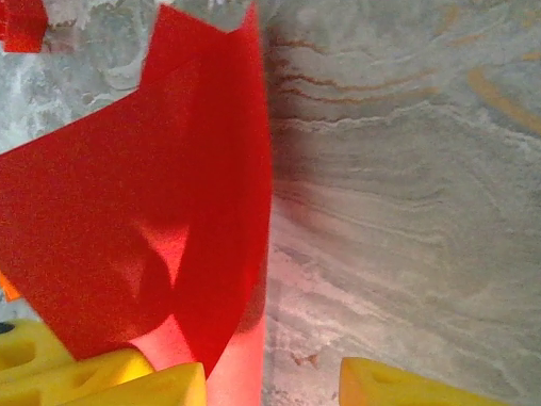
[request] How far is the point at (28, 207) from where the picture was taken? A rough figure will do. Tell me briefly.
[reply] Estimated at 81 mm.
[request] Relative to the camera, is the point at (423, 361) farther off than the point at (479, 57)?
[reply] yes
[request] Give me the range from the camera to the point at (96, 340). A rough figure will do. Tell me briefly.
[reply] Looks like 97 mm.
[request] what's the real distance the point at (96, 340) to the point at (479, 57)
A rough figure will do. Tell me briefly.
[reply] About 100 mm, straight-line.
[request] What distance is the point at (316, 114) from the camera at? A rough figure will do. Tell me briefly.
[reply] It's 103 mm away.
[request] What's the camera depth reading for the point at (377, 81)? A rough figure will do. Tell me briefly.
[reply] 89 mm.
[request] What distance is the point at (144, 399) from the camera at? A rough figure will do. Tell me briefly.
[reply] It's roughly 72 mm from the lens.
